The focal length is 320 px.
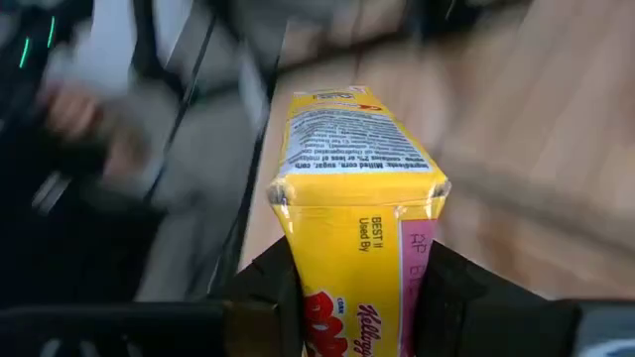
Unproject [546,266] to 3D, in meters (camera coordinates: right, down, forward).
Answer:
(0.244, 0.095, 0.350)

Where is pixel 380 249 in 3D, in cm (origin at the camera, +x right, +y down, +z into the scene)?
(1.2, 1.5, 7.0)

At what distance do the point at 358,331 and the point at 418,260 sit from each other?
0.02 meters

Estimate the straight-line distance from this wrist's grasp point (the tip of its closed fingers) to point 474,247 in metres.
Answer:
0.34

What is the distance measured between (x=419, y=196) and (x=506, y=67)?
0.51 m

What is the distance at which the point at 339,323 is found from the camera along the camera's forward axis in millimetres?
76

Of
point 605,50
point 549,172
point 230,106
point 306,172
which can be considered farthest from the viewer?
point 230,106

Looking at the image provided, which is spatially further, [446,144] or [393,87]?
[393,87]

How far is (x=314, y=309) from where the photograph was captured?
0.07 m

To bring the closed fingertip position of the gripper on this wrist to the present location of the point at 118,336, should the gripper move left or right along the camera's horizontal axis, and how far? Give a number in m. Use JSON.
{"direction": "left", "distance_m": 0.033}

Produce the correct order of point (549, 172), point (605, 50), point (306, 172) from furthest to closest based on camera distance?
point (605, 50) > point (549, 172) > point (306, 172)

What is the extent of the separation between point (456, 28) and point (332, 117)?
0.57 meters

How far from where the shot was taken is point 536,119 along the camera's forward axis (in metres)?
0.43

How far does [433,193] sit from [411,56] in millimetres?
570

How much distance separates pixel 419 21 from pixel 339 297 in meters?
0.62

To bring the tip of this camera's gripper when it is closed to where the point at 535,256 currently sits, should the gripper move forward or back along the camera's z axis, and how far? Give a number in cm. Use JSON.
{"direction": "forward", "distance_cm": 25.0}

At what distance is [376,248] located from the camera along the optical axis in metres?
0.07

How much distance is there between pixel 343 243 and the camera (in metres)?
0.07

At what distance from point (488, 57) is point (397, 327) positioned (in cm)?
54.0

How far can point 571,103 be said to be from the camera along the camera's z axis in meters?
0.42

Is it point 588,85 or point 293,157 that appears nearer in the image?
point 293,157

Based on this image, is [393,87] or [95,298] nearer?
[393,87]

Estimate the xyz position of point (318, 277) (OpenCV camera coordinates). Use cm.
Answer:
(-0.1, 2.2, 7.2)

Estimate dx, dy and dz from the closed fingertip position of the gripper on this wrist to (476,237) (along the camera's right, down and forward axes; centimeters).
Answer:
(17.7, 5.3, 28.5)

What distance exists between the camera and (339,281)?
0.07 m

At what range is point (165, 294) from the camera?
2.819 ft

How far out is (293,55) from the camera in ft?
2.32
